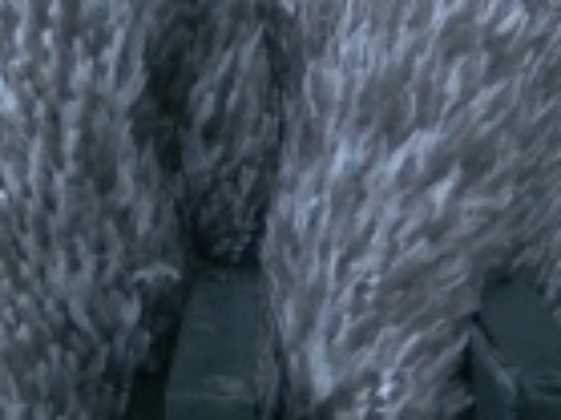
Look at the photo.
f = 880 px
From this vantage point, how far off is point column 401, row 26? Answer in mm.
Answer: 90 mm
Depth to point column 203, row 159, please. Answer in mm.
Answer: 97 mm
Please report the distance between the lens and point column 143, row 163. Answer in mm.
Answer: 93 mm
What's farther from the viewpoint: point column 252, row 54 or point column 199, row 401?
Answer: point column 252, row 54
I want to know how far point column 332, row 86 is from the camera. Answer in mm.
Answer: 90 mm
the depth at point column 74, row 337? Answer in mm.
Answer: 91 mm
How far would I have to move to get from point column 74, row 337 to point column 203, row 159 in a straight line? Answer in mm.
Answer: 24 mm
